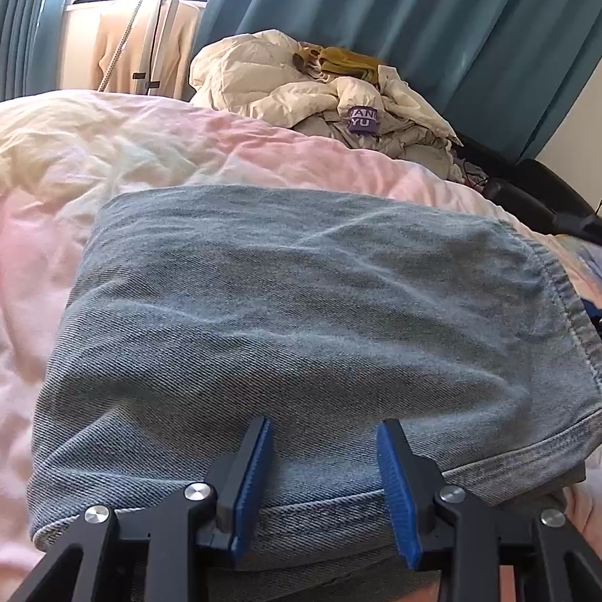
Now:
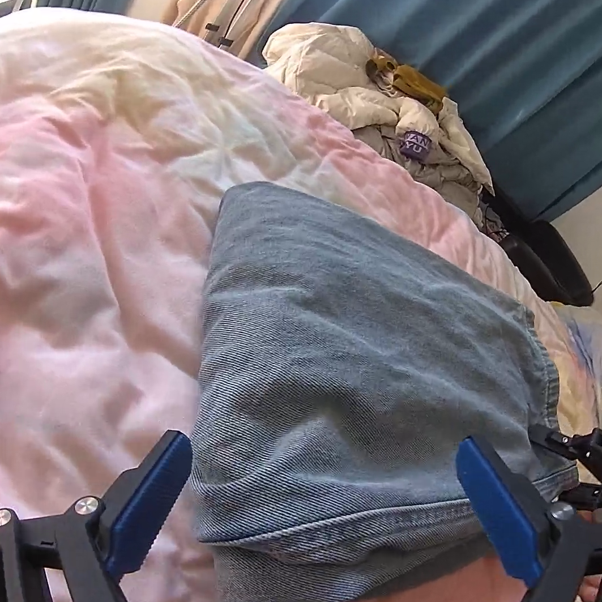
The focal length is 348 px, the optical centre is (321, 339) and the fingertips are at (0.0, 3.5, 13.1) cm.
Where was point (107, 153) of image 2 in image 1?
[5, 221]
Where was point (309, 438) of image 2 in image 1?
[91, 431]
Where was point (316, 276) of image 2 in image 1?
[136, 260]
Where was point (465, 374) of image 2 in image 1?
[375, 321]
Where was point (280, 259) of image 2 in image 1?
[107, 258]
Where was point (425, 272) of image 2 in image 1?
[321, 215]
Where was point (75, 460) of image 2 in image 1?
out of view
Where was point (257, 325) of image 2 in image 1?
[67, 327]
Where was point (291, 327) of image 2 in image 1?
[92, 319]
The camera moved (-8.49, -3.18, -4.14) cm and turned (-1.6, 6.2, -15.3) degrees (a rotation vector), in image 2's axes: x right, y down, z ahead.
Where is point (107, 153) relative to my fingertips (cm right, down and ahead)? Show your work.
Match in image 1: (5, 221)
Lens distortion: too large to triangulate
Depth by eye ≈ 19.0 cm
Right of the camera ≈ -15.5 cm
Down from the camera ≈ -13.5 cm
From the fingertips = (right, down, depth) - fingertips = (-15.5, -13.5, 19.0) - (0.0, 3.5, 13.1) = (-15.5, -17.0, 5.9) cm
Between the fingers? no
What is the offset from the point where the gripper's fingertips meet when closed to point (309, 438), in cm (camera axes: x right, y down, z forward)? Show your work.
Match in image 1: (91, 431)
Lens distortion: too large to triangulate
Depth by eye ≈ 12.5 cm
Right of the camera = (x - centre x) · depth / focal length = (309 - 321) · 12.5 / 348 = -0.4 cm
Down from the camera = (y - centre y) · depth / focal length = (438 - 339) · 12.5 / 348 = 3.6 cm
From the fingertips = (right, down, depth) - fingertips = (-0.4, 3.6, 12.5) - (0.0, 3.5, 13.1) = (-0.4, 0.1, -0.6) cm
Between the fingers? yes
